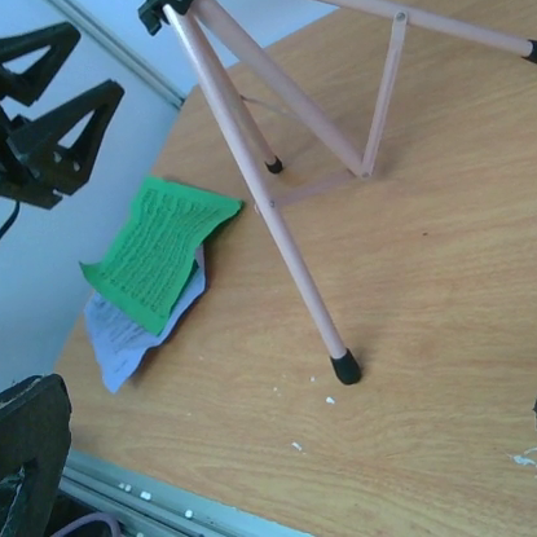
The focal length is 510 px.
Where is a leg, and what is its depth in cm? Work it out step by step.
Pixel: (216, 84)
Opposite edges: (183, 15), (356, 381)
Size in the image = sqrt((356 - 183)^2 + (381 - 15)^2) = 405 px
True size ≈ 30.0 cm
Depth = focal length * true size / size in the image = 510 * 30.0 / 405 = 37.8 cm
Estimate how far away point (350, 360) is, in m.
0.398
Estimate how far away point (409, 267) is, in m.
0.435
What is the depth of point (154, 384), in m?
0.586
